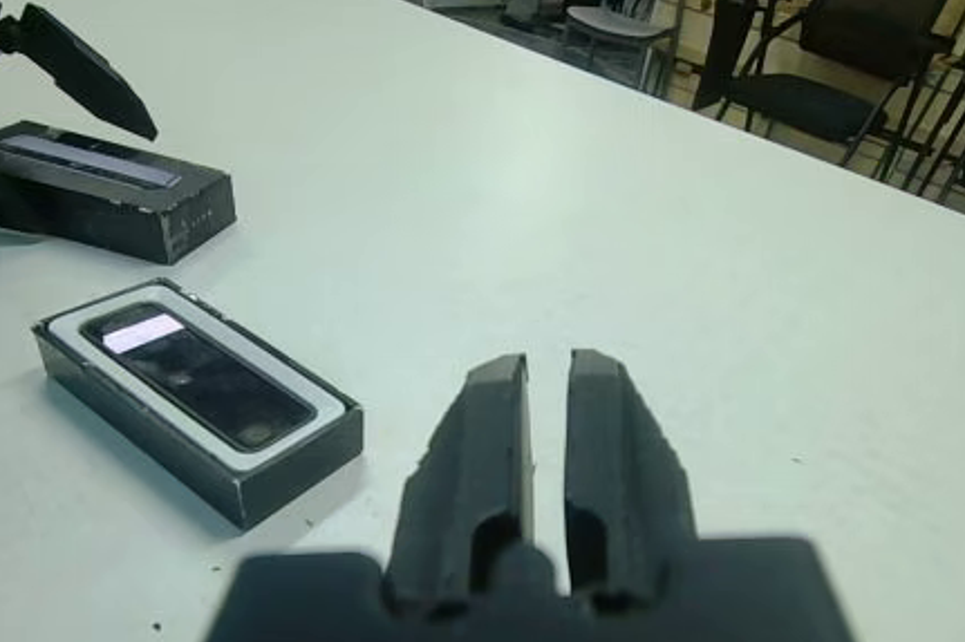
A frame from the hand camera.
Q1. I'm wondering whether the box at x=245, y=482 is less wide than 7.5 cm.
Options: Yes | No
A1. Yes

